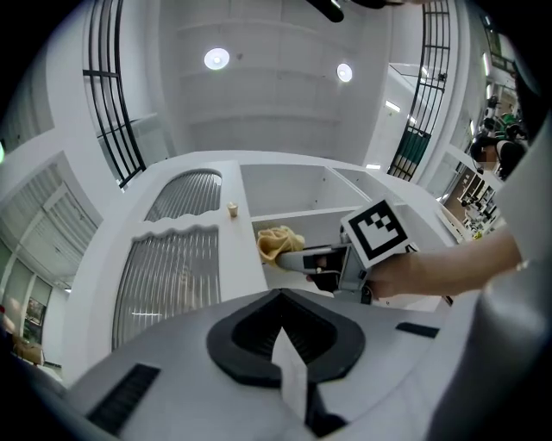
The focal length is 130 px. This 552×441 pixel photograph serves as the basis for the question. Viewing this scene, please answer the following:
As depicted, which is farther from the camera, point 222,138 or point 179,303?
point 222,138

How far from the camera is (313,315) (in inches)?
2.54

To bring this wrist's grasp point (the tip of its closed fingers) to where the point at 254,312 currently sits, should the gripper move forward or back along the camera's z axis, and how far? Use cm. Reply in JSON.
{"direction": "back", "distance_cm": 4.0}

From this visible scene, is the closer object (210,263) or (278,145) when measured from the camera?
(210,263)

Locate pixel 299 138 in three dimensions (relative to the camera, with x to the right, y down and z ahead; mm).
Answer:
(645, -2498, 3419)

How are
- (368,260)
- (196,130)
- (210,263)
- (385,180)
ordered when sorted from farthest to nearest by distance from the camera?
(196,130)
(385,180)
(210,263)
(368,260)

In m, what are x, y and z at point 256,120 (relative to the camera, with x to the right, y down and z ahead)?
(-0.550, -2.653, 2.824)

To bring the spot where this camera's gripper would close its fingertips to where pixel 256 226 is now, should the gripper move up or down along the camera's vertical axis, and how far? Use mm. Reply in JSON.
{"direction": "up", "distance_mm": 46}

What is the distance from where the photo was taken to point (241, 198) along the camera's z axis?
0.932 ft

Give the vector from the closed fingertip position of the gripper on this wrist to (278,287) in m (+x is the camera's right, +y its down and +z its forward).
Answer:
(-0.007, 0.158, 0.286)

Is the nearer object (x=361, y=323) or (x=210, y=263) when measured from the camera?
(x=361, y=323)

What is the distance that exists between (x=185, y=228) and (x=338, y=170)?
66.4 cm

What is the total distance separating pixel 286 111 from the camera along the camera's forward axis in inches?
111.33

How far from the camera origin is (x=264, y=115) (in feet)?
9.158

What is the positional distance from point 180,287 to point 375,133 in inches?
215.94

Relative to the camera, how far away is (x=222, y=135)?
286.2cm

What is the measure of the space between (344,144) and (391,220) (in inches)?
196.31

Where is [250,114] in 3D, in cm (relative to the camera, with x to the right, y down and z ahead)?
(-69.1, -272.6, 269.5)

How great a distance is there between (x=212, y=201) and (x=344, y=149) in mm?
5034

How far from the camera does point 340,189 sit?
502 millimetres

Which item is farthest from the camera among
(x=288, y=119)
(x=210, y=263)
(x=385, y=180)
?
(x=288, y=119)

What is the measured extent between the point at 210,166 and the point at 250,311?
1.517ft

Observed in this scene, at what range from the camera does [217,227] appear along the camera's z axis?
0.704 ft

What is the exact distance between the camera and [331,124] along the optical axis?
3264 millimetres

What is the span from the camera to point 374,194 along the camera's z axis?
0.604 meters

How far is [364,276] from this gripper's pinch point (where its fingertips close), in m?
0.088

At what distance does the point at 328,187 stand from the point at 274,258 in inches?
18.96
